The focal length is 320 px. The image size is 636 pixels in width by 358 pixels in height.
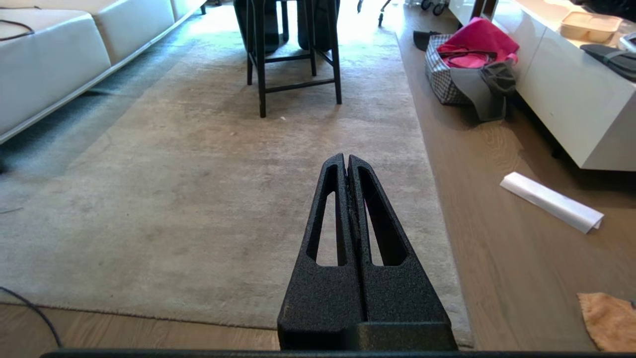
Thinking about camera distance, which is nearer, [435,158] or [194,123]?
[435,158]

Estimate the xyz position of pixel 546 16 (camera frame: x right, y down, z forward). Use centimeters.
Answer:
(101.8, -74.8, 141.2)

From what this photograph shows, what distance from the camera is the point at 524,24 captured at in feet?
4.864

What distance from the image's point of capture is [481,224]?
104.3 cm

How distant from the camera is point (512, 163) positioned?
1285 millimetres

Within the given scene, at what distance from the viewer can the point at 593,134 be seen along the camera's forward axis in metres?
1.039

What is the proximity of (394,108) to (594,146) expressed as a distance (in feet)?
2.658

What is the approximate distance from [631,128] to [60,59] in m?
2.086

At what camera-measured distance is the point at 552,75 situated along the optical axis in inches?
49.74

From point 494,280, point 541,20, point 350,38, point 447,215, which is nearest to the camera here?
point 494,280

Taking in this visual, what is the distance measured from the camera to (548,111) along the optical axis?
1276 millimetres

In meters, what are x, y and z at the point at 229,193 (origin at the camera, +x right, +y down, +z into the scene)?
(-0.314, 0.030, 1.149)

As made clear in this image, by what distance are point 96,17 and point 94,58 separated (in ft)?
0.624

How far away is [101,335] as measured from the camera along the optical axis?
31.40 inches

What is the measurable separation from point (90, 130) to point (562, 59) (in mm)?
1979

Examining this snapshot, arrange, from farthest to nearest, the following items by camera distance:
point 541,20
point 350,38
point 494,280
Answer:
point 350,38 > point 541,20 > point 494,280

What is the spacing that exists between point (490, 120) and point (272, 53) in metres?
1.383

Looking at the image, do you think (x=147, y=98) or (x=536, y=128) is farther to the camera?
(x=147, y=98)

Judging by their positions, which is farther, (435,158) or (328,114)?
(328,114)

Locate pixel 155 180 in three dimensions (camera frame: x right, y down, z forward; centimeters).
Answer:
(-60.3, -1.5, 119.3)

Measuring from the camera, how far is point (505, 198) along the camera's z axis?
3.720ft

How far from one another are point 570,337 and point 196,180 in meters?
1.212

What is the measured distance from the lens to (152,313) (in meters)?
0.831
